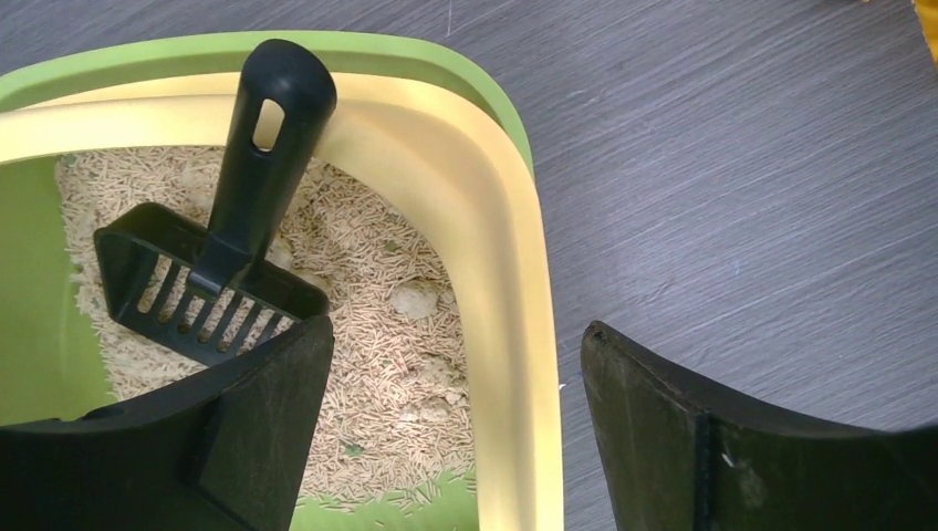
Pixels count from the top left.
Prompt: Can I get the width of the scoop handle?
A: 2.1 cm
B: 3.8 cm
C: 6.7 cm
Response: A

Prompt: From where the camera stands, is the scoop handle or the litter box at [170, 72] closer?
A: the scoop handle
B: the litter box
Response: A

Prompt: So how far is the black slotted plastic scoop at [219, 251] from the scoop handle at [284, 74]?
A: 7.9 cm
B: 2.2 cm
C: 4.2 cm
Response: A

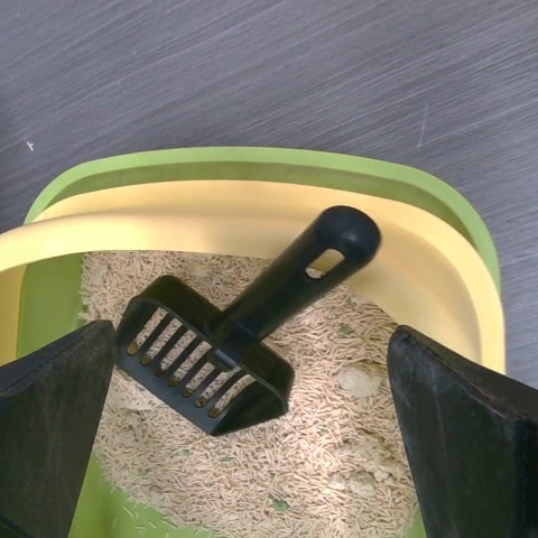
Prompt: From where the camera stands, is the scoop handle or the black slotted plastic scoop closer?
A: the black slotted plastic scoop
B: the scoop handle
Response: B

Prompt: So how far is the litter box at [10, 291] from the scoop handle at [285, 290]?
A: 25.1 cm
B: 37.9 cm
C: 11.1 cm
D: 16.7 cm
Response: D

